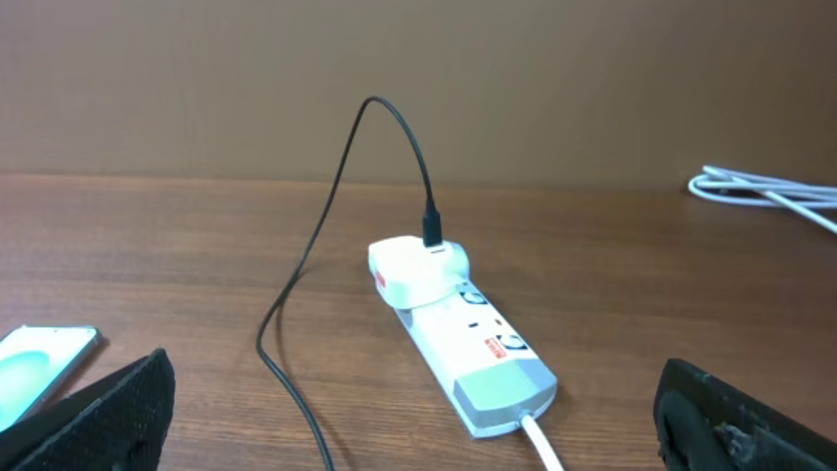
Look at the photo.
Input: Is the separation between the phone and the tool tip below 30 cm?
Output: nope
